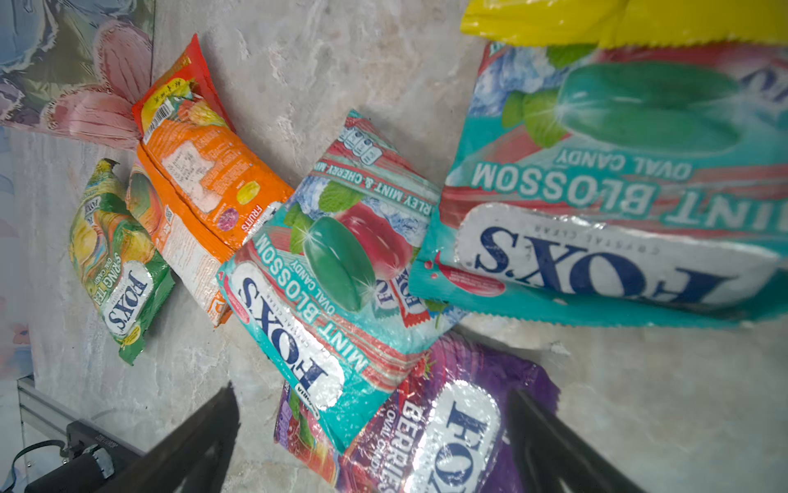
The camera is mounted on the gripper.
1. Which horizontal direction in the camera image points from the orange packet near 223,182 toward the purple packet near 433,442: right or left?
Right
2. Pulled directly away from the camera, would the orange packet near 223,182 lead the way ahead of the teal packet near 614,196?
Yes
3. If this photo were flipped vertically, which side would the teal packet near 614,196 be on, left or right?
Right
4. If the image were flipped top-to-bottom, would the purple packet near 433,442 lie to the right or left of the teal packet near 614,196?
Left
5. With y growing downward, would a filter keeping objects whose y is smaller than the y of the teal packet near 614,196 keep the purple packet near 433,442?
No
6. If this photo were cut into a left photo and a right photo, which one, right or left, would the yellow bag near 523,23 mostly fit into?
Right
